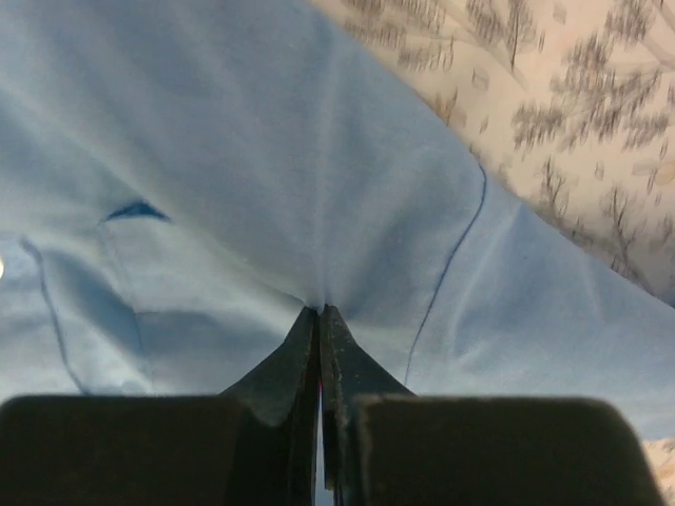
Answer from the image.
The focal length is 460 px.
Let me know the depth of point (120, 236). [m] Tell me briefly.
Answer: Point (120, 236) has a depth from the camera of 0.143 m.
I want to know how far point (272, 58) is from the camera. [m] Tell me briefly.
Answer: The z-distance from the camera to point (272, 58) is 0.121 m.
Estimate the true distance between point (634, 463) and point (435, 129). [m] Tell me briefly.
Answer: distance from point (634, 463) to point (435, 129) is roughly 0.117 m
